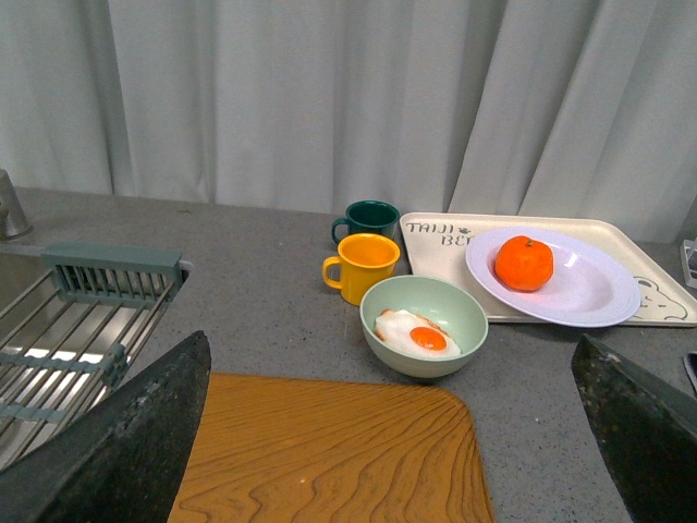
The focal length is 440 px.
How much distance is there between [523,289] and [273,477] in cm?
40.4

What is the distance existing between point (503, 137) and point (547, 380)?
0.38 m

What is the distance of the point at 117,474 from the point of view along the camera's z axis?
0.07m

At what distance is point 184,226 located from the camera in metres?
0.71

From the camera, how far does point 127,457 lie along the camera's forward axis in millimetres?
68

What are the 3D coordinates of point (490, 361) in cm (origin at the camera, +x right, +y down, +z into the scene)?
(16.1, 10.5, 49.0)

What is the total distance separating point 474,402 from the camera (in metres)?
0.44

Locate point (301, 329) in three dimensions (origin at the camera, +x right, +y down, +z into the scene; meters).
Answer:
(-0.055, 0.072, 0.514)

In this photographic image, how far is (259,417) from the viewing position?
0.40 metres

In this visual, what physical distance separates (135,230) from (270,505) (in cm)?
51.9

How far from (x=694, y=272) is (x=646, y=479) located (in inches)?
29.85

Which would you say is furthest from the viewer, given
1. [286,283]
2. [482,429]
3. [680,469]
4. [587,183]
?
[587,183]

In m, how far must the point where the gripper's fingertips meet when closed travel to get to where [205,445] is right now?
0.33

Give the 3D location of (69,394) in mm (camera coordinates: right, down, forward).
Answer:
(-321, 146, 496)

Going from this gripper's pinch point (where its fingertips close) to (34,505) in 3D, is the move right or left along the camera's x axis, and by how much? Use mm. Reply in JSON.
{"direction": "left", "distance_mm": 50}

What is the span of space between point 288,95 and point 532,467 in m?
0.58

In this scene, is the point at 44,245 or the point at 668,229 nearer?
the point at 44,245

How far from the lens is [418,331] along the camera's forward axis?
0.48 meters

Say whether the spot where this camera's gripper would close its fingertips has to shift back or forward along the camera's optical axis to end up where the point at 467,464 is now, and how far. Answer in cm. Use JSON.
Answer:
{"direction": "forward", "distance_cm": 26.7}

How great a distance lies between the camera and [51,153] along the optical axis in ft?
2.46

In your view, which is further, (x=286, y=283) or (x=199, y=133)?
(x=199, y=133)

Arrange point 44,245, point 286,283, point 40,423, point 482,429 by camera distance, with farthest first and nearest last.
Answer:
point 44,245 → point 286,283 → point 40,423 → point 482,429

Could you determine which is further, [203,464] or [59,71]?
[59,71]

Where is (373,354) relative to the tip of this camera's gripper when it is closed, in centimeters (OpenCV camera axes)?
(1.8, 7.8, 38.2)

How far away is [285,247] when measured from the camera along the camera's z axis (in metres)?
0.67

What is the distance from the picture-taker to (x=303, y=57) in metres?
0.62

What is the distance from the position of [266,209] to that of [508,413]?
1.707ft
